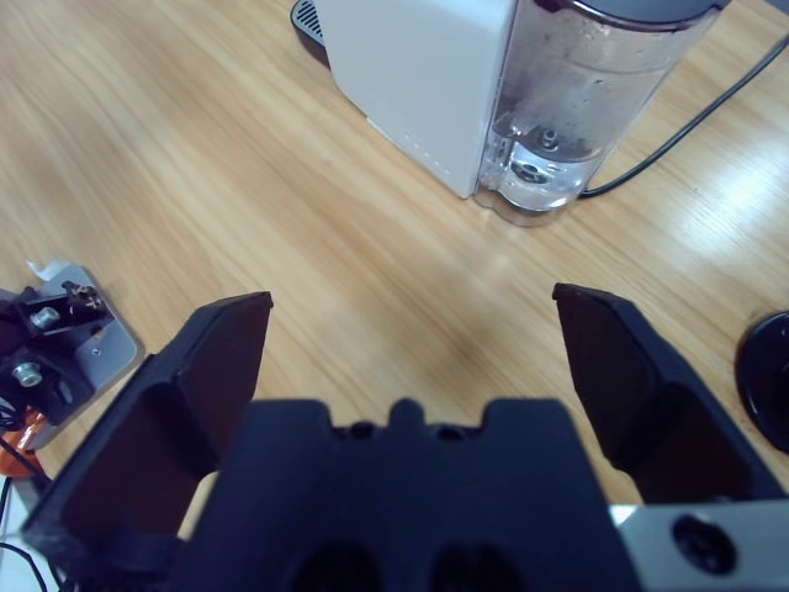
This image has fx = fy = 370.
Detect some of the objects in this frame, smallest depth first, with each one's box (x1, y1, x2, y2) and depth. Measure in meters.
1. white coffee machine: [295, 0, 729, 221]; 0.208 m
2. black round object: [735, 311, 789, 454]; 0.256 m

